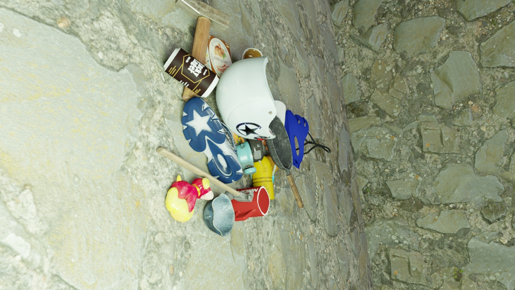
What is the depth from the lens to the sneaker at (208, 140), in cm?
102.7
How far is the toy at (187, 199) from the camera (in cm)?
88.7
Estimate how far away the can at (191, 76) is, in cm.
93.4
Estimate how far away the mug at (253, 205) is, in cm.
110.4
